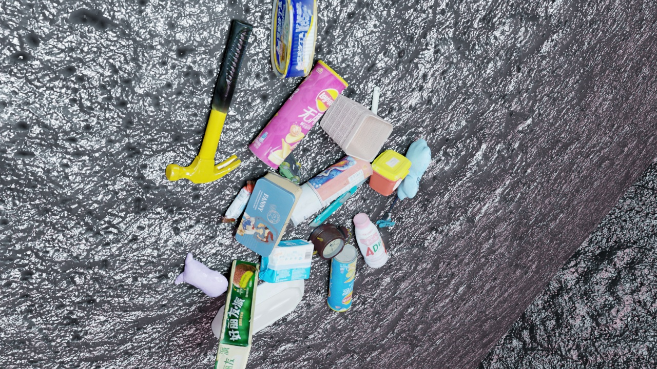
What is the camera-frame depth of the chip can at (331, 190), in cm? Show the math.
Edge pixels: (291, 216), (370, 163)
Physical size parallel to the image plane ≈ 21.2 cm
Apparent size = sqrt((370 - 291)^2 + (216 - 163)^2) = 95 px
Focal length ≈ 470 px
Distance = focal length * physical size / apparent size = 470 * 21.2 / 95 = 104.9 cm
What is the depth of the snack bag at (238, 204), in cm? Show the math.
Edge pixels: (253, 180), (225, 222)
Physical size parallel to the image plane ≈ 10.3 cm
Apparent size = sqrt((253 - 225)^2 + (222 - 180)^2) = 50 px
Distance = focal length * physical size / apparent size = 470 * 10.3 / 50 = 96.8 cm
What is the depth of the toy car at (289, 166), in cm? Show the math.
Edge pixels: (279, 165), (299, 182)
Physical size parallel to the image plane ≈ 5.4 cm
Apparent size = sqrt((299 - 279)^2 + (182 - 165)^2) = 26 px
Distance = focal length * physical size / apparent size = 470 * 5.4 / 26 = 97.6 cm
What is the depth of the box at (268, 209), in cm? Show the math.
Edge pixels: (282, 177), (251, 250)
Physical size parallel to the image plane ≈ 16.2 cm
Apparent size = sqrt((282 - 251)^2 + (250 - 177)^2) = 79 px
Distance = focal length * physical size / apparent size = 470 * 16.2 / 79 = 96.4 cm
